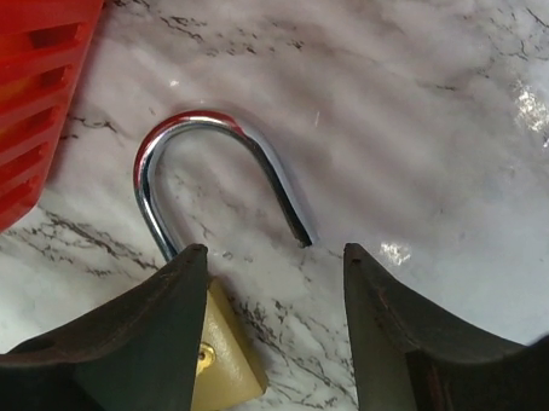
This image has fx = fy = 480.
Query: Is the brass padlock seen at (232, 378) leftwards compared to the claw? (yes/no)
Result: yes
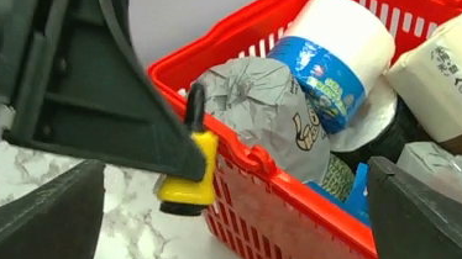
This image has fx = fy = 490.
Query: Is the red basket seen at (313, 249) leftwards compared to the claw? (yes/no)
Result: no
